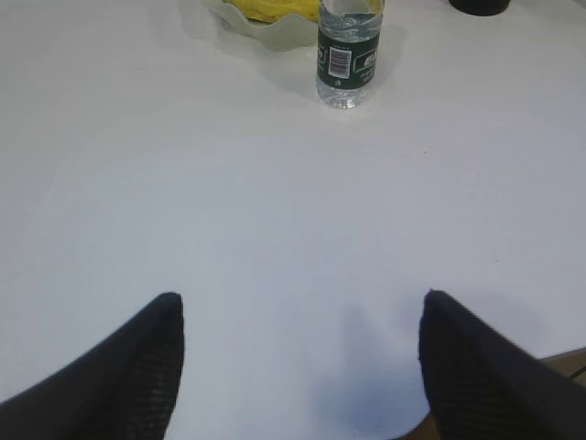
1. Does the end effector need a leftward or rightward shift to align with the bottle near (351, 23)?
It's right for the bottle near (351, 23).
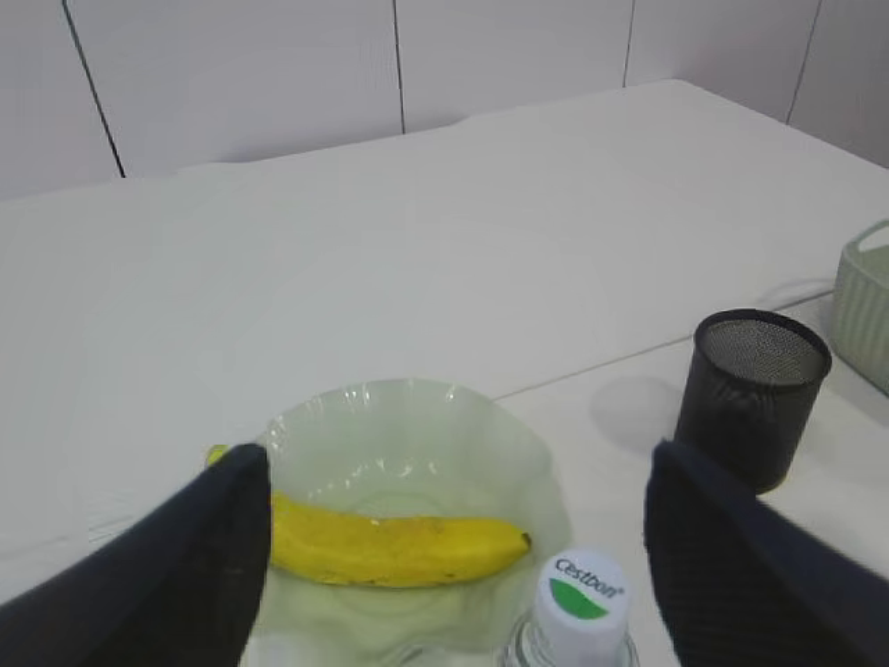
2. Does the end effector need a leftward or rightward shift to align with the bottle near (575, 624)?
It's right for the bottle near (575, 624).
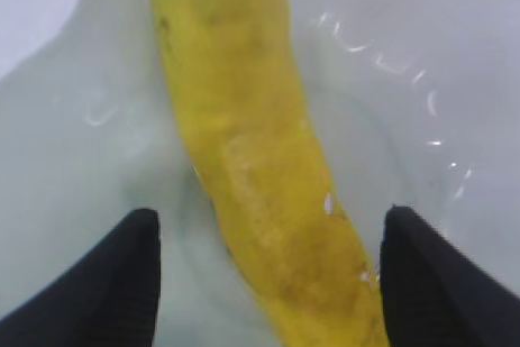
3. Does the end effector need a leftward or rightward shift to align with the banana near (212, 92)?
It's left for the banana near (212, 92).
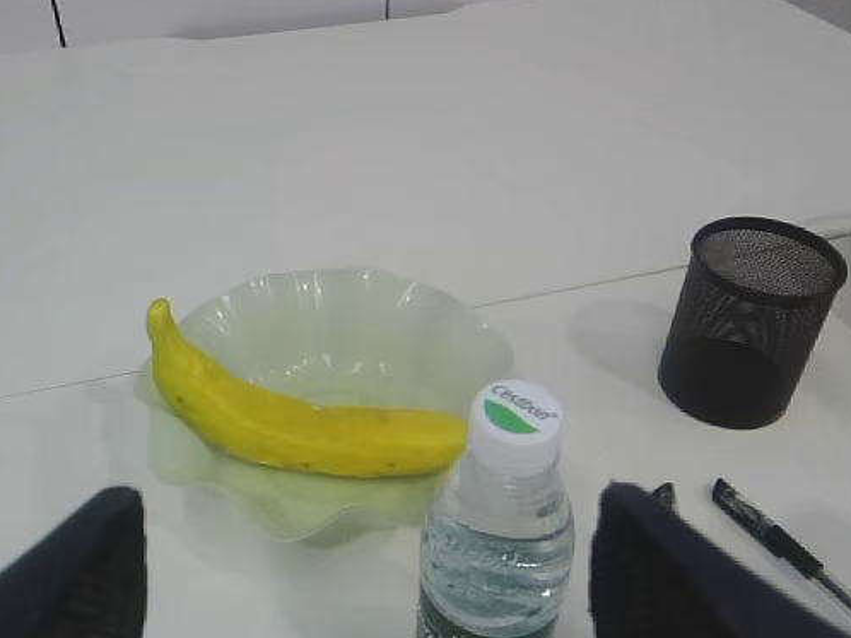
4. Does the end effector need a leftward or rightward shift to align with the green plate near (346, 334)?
It's left for the green plate near (346, 334).
